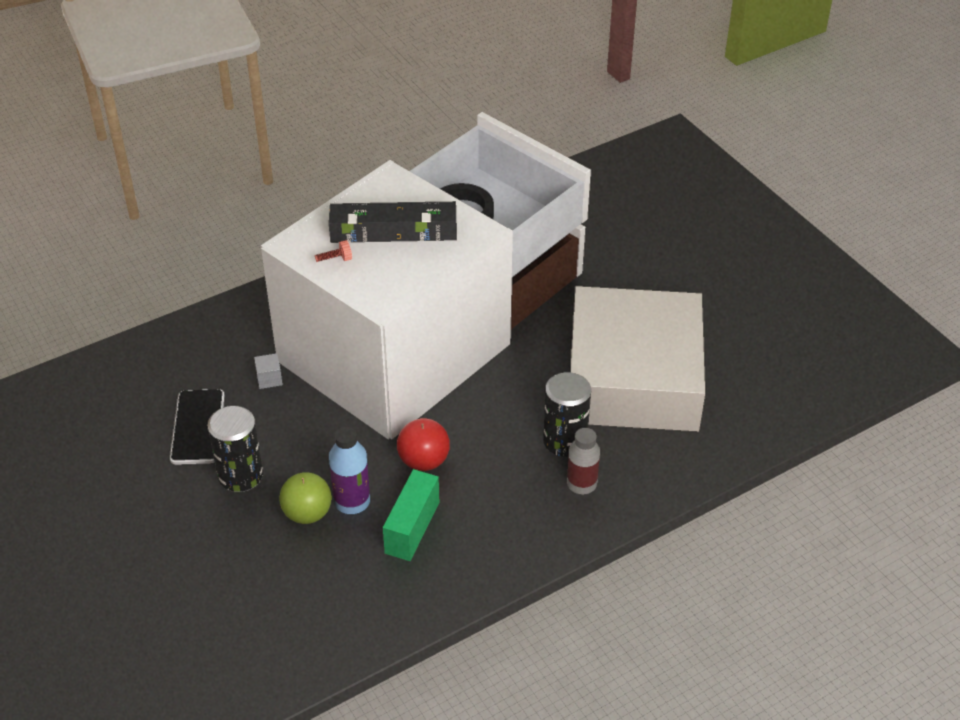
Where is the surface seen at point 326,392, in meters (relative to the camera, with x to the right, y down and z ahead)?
(-0.238, 0.050, 2.248)

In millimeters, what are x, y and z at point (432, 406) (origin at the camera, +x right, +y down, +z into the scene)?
(-73, 72, 2239)

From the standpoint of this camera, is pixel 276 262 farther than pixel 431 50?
No

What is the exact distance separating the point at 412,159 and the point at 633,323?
2.00 m

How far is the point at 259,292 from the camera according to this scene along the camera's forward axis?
241.8cm

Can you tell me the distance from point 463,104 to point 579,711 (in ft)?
6.72

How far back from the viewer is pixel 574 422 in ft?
6.92

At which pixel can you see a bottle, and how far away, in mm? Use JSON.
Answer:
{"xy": [583, 462], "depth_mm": 2068}

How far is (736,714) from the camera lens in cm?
289.2

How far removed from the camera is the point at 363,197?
221.7 centimetres

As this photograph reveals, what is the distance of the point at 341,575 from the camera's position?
6.622ft

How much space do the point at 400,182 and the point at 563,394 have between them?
1.417 feet

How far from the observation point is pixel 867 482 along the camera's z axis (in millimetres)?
3307

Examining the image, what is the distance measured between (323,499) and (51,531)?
394 millimetres

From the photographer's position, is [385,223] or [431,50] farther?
[431,50]

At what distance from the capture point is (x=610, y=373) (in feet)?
7.12

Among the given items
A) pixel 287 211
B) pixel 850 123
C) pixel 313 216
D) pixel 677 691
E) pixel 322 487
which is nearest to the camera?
pixel 322 487

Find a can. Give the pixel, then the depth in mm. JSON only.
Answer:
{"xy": [565, 411], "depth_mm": 2091}

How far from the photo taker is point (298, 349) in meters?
2.23
